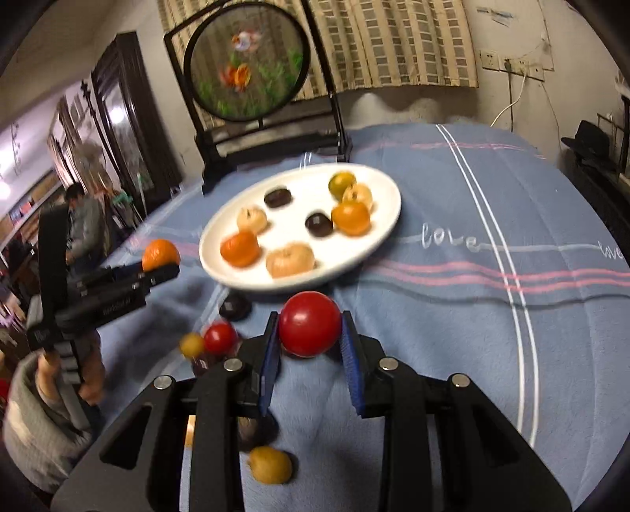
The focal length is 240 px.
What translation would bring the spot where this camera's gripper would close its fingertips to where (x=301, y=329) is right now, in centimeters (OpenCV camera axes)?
(-0.6, -0.3, -2.1)

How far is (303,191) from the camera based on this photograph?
366 mm

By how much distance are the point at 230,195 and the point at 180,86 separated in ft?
1.06

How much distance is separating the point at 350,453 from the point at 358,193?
9.75 inches

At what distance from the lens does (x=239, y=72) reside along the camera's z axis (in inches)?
15.05

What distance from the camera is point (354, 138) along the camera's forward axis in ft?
1.73

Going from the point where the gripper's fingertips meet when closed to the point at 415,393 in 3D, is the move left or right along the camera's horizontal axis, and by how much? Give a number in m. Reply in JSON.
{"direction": "right", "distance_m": 0.030}

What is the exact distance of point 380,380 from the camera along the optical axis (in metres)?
0.07

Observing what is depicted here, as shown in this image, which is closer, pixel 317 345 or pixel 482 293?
pixel 317 345

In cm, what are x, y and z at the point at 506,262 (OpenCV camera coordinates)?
(17.6, 0.4, 16.7)

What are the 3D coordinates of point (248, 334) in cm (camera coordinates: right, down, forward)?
(-5.8, 7.0, 20.6)

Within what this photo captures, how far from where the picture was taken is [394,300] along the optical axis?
0.613 ft

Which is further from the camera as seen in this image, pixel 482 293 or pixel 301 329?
pixel 482 293

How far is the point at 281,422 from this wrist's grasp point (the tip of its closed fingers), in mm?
81

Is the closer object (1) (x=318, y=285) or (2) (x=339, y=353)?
(2) (x=339, y=353)

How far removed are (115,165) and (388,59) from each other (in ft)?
6.61

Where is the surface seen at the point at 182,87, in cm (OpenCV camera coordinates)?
(-31.1, -40.5, 40.9)

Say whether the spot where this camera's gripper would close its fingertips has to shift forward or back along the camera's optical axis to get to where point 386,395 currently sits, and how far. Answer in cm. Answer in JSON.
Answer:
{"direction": "back", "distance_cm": 6.4}

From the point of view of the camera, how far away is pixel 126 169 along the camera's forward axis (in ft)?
4.46

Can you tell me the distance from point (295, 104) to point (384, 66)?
467 mm

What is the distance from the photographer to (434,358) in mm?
141

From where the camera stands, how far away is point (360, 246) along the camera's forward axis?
0.796ft

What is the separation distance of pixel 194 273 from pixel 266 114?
365 millimetres

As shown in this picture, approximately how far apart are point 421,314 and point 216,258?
0.23 meters

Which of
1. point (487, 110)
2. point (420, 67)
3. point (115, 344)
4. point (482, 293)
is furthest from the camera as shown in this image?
point (487, 110)

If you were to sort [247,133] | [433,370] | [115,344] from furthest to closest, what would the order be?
1. [247,133]
2. [115,344]
3. [433,370]

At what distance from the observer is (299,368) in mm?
168
